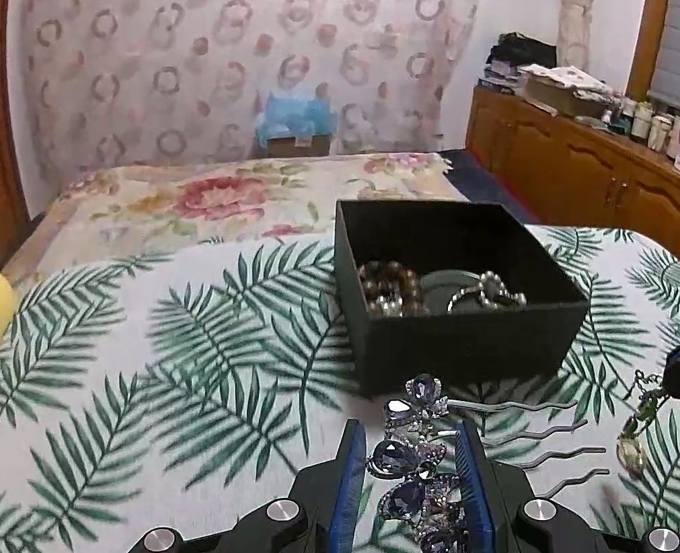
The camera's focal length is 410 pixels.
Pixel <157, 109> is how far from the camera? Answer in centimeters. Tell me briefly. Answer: The range from the camera to pixel <157, 109> is 177 centimeters.
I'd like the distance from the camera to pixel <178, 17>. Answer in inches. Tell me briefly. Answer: Measured from the camera, pixel <178, 17> is 62 inches away.
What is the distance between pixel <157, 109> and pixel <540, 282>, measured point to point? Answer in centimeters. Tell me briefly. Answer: Pixel <540, 282> lies at a distance from pixel <157, 109> of about 202 centimeters.
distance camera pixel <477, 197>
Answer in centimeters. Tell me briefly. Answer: From the lens, pixel <477, 197> is about 120 centimeters away.
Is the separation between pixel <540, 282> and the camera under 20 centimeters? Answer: No
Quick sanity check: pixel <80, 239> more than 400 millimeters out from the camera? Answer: Yes
